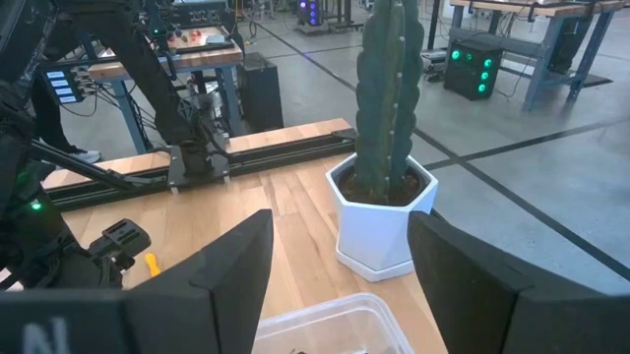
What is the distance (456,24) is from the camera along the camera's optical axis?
11.215ft

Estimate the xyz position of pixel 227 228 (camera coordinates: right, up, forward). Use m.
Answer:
(-0.146, -0.091, 0.549)

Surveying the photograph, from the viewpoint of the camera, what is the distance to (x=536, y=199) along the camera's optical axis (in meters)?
1.891

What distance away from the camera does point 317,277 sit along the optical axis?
0.452 metres

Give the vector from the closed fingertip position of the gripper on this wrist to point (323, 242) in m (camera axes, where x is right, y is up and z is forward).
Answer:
(0.005, -0.087, 0.400)

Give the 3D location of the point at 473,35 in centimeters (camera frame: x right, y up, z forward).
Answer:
(165.3, 144.1, 327.5)

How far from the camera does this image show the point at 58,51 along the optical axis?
5.467ft

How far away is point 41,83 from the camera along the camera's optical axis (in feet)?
5.350

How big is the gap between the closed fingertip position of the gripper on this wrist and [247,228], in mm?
36

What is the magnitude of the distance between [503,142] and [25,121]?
281.9 cm

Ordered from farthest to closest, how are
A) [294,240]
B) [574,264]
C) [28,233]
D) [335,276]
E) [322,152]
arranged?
[574,264] > [322,152] > [294,240] > [335,276] > [28,233]

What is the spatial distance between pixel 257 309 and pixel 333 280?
378 mm

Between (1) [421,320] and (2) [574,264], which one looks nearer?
(1) [421,320]

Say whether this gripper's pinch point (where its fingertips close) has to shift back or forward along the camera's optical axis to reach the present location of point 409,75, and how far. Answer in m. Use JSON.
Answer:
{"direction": "forward", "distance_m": 0.217}

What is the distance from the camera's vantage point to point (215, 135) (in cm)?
75.1

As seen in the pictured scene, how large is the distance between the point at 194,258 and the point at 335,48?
5550mm

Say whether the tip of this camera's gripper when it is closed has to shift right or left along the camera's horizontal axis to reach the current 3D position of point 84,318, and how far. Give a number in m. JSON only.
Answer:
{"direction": "left", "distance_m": 0.036}

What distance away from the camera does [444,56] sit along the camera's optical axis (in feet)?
12.964

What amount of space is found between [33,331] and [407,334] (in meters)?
0.404

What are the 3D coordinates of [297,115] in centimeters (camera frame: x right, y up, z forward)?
(-14.9, 57.4, 305.7)

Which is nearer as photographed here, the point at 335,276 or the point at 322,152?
the point at 335,276

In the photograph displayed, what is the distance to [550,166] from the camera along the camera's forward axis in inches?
85.74

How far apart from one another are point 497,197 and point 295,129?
63.11 inches

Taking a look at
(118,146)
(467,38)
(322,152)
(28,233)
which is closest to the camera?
(28,233)

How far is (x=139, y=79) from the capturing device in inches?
20.01

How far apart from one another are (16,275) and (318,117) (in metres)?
2.804
